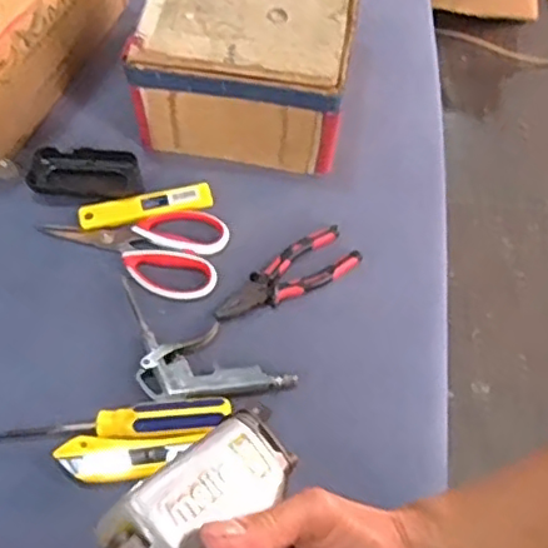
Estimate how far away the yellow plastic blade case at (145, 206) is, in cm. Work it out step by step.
Edge pixels: (77, 220), (212, 194)
Physical span across the view ~ 14.1 cm
Apparent span = sqrt((212 - 77)**2 + (220 - 194)**2) = 137 px
Focal length ~ 710 px
Depth = focal length * physical span / apparent span = 710 * 14.1 / 137 = 73.1 cm
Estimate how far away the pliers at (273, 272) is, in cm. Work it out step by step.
Edge pixels: (231, 319), (324, 227)
Physical span across the view ~ 12.7 cm
Apparent span = sqrt((324 - 231)**2 + (319 - 227)**2) = 131 px
Depth = focal length * physical span / apparent span = 710 * 12.7 / 131 = 68.8 cm
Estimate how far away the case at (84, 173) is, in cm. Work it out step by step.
Edge pixels: (25, 175), (142, 177)
Physical span across the view ~ 12.2 cm
Apparent span = sqrt((142 - 25)**2 + (177 - 175)**2) = 117 px
Depth = focal length * physical span / apparent span = 710 * 12.2 / 117 = 74.0 cm
